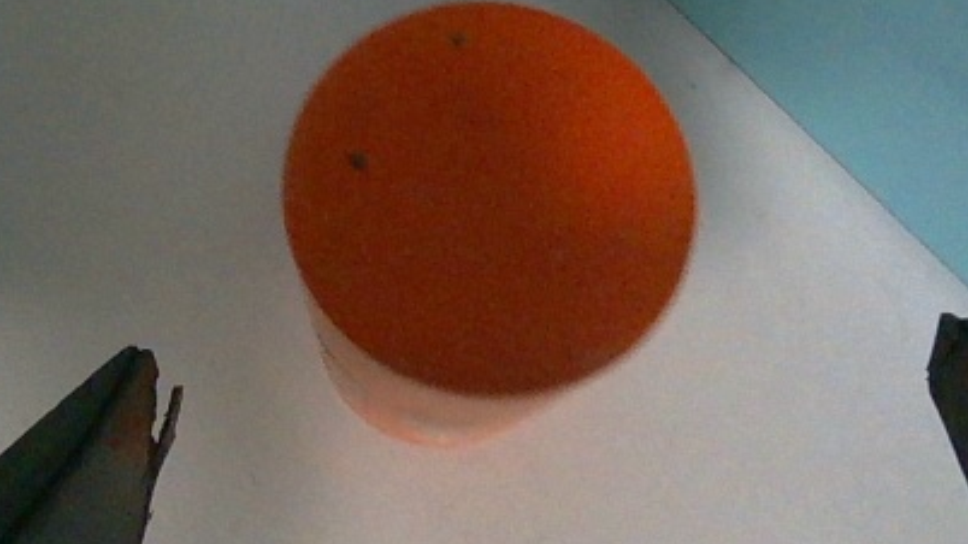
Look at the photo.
1. How big a vertical shift, in the gripper's frame, aims the gripper at the orange cylinder at (490, 196)? Answer in centimeters.
Up: 1.3 cm
